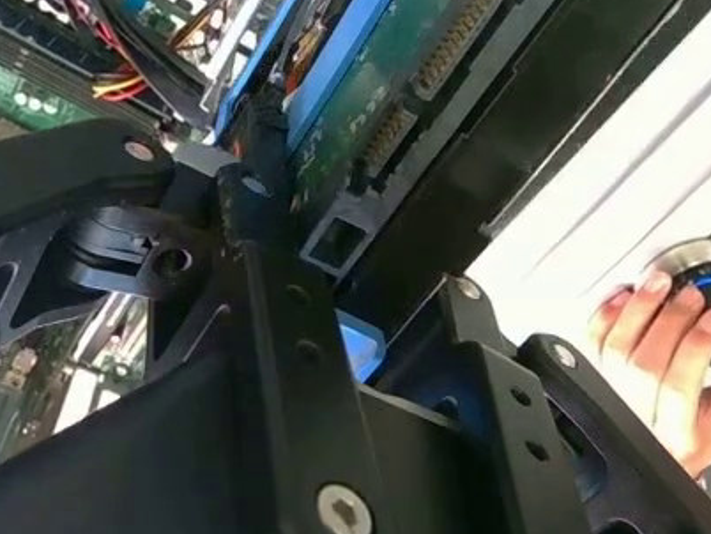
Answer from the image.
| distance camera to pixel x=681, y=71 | 391 millimeters |
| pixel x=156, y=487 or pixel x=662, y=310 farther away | pixel x=662, y=310 |
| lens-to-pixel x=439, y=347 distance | 110 millimeters |
